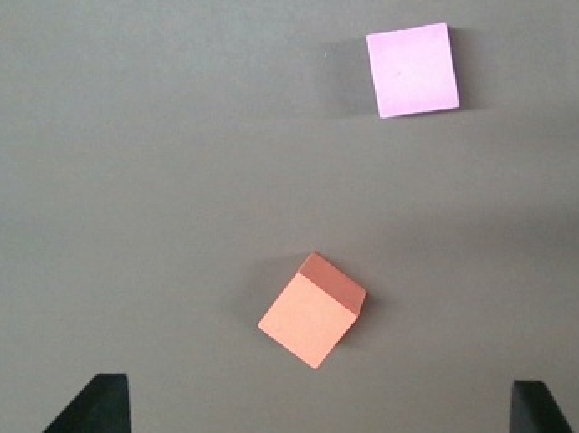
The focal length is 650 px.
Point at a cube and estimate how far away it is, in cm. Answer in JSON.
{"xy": [414, 77], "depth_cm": 48.2}
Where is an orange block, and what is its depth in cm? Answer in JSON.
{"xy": [310, 316], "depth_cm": 51.9}
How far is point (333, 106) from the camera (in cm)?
55.1
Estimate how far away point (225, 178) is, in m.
0.572
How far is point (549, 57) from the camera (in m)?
0.525
